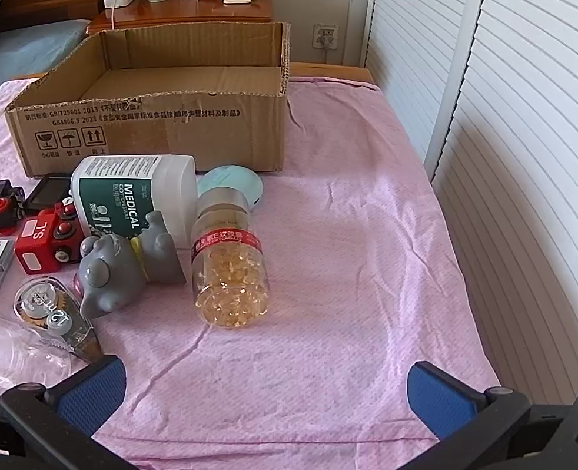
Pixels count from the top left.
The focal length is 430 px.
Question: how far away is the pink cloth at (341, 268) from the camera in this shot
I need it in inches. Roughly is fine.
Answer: 12

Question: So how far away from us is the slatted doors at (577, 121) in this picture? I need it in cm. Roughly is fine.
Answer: 40

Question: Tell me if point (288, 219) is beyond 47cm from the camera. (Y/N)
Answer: N

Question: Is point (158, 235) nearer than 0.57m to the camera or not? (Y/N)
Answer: Y

